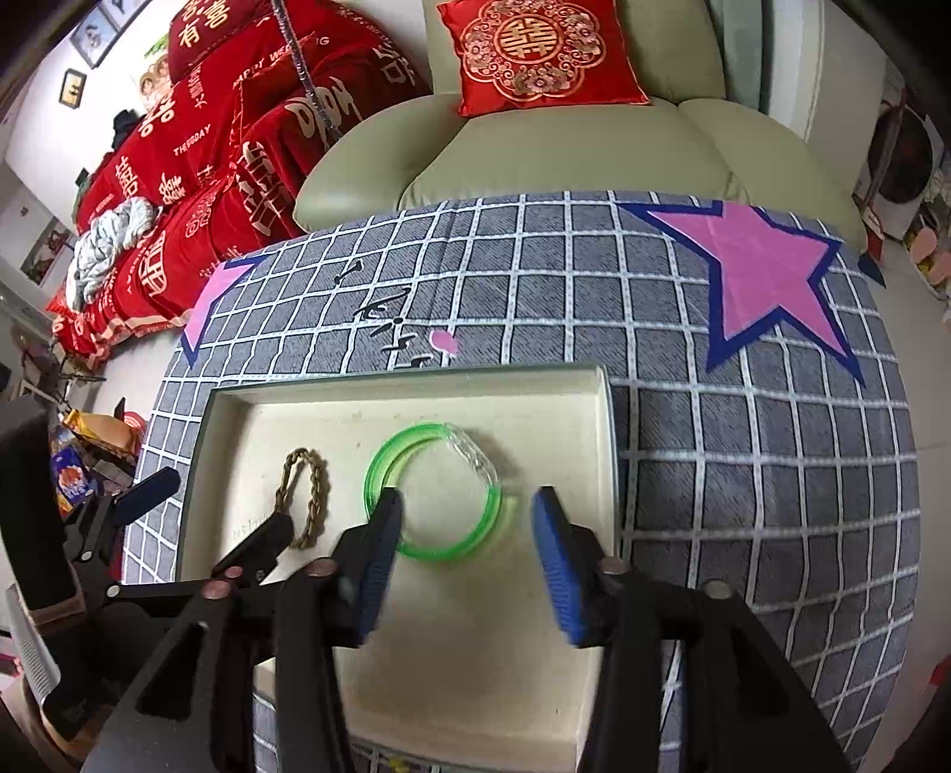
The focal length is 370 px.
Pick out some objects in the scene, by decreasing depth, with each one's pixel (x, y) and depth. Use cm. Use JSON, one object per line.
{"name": "green bracelet", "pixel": [384, 470], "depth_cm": 20.8}
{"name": "white shallow box", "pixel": [467, 661], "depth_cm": 16.0}

